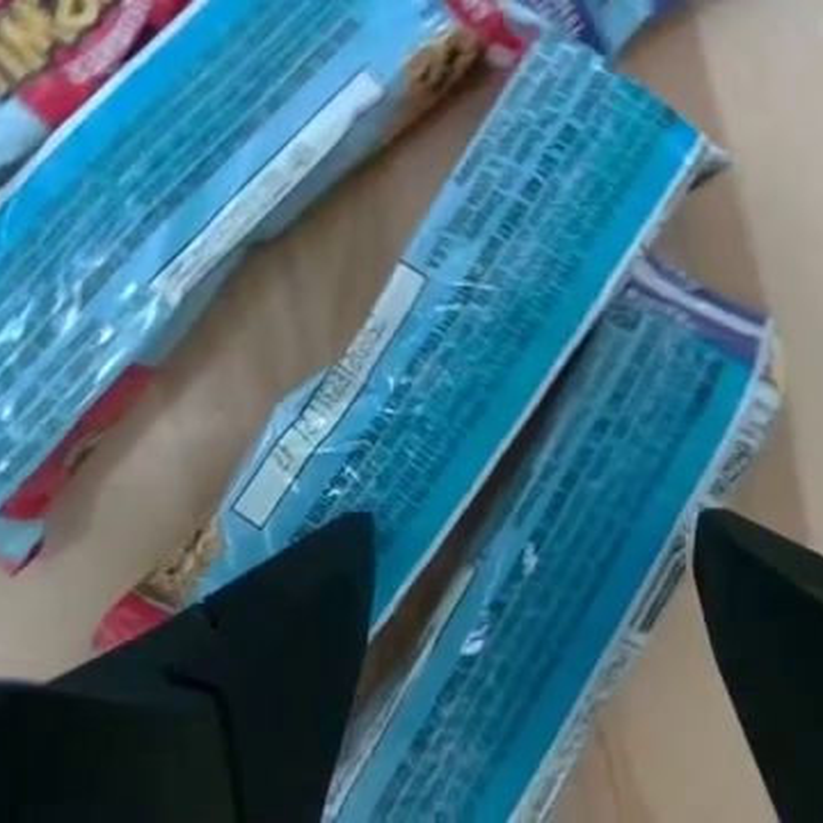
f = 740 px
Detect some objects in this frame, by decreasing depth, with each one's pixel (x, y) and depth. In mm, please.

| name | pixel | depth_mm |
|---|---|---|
| colorful snack package | [661, 410] | 112 |
| colorful snack package | [577, 165] | 108 |

